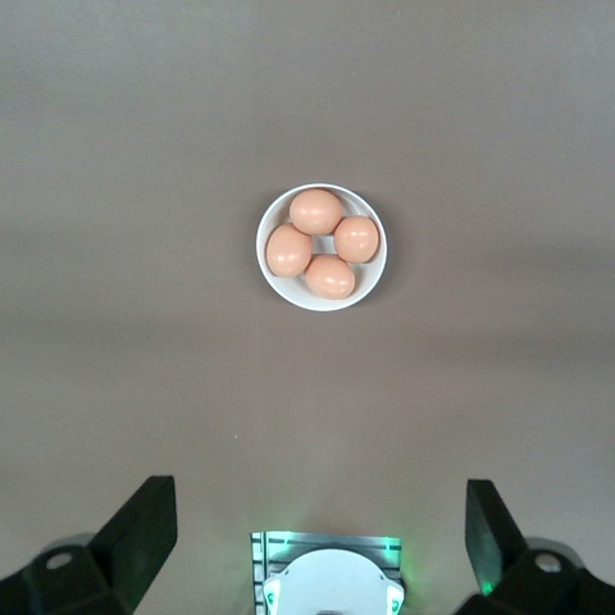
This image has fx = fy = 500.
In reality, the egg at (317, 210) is 47 millimeters wide.
